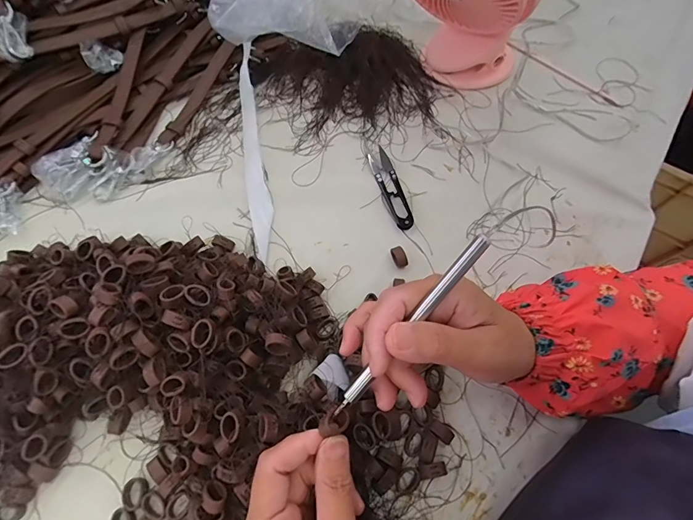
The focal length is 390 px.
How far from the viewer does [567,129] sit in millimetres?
443

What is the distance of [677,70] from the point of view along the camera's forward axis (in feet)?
1.655

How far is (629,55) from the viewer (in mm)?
490

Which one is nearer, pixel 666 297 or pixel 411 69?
pixel 666 297

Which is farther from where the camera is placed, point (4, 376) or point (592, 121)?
point (592, 121)

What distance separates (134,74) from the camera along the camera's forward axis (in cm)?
43.1

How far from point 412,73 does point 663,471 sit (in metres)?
0.434

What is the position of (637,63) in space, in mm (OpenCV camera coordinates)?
(359, -242, 482)

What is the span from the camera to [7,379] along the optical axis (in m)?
0.289

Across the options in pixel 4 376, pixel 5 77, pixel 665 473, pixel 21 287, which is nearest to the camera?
pixel 665 473

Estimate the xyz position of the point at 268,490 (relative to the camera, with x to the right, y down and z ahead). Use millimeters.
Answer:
(-43, 128, 217)

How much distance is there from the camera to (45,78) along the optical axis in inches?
16.46

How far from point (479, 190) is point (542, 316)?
191 mm

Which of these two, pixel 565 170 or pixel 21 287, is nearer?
pixel 21 287

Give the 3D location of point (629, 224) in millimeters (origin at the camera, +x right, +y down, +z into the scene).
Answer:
(294, -37, 407)

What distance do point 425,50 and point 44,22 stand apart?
1.380 ft

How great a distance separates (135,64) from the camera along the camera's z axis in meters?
0.431

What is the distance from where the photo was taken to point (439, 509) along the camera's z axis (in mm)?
294

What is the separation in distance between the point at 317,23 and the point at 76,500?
1.496 ft

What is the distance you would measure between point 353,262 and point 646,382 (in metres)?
0.246

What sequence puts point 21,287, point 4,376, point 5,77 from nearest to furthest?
point 4,376
point 21,287
point 5,77

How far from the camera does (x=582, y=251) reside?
0.391 m

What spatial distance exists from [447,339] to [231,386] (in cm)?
17.6
